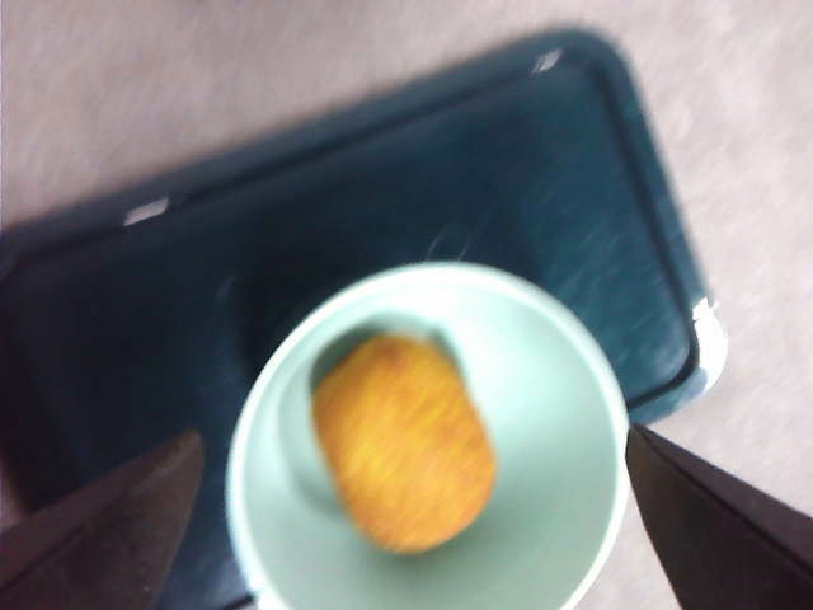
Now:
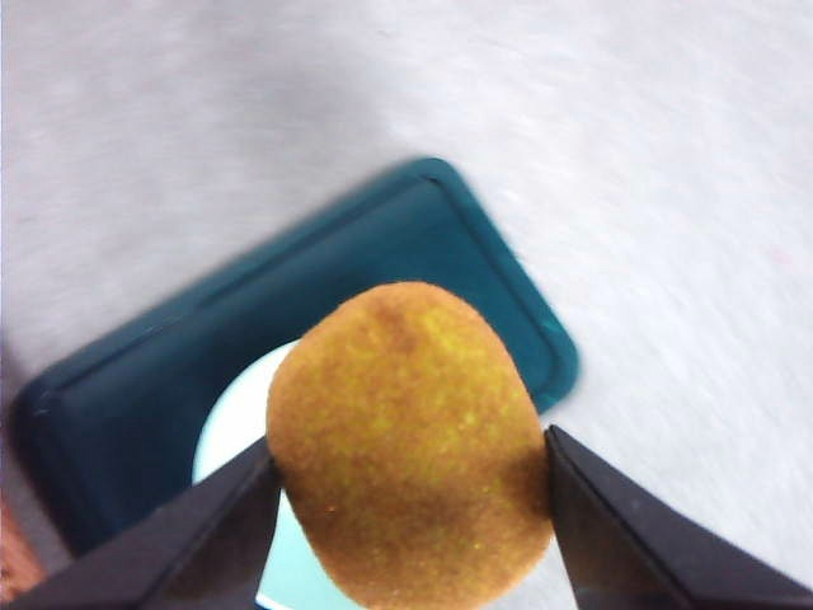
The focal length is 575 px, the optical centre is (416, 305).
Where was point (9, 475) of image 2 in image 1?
out of view
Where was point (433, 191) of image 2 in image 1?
[583, 87]
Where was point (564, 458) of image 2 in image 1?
on the gripper
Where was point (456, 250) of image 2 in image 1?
[598, 176]
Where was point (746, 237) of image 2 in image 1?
out of view
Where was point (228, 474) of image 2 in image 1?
on the gripper
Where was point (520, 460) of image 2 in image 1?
moved
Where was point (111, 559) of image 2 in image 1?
on the gripper
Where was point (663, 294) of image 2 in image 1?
out of view
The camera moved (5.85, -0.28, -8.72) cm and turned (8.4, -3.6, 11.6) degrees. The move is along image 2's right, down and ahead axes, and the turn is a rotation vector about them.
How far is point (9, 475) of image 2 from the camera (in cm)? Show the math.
Match in image 1: out of view, so can't triangulate
Depth ~ 28.4 cm
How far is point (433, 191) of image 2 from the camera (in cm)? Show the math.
Match in image 1: (583, 87)
Lens distortion: small
Corrected for the turn = (583, 87) rotated by (-8.4, 3.6, -11.6) degrees = (576, 144)
Parallax in x = 576 - 433 = 143 px
Pixels from centre = 576 - 416 = 160 px
Depth = (focal length * move right - pixels from centre * move ahead) / parallax = (575 * 5.85 - 160 * (-8.72)) / 143 = (3363.75 - (-1395.2)) / 143 = 4758.95 / 143 = 33.3 cm
